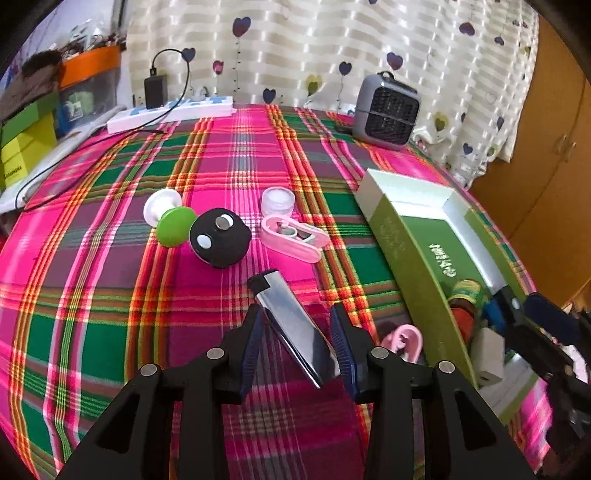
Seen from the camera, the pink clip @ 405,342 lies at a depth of 12.5 centimeters.
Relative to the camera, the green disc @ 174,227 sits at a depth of 13.7 centimeters.
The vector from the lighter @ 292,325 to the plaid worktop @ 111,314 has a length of 11.9 centimeters.
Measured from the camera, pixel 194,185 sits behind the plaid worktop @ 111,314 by 9.3 centimeters.
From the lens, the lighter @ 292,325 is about 12.3 centimeters away.
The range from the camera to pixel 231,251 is 14.7 centimeters.
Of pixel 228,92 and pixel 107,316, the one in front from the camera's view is pixel 107,316.
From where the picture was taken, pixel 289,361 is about 11.7 centimeters away.
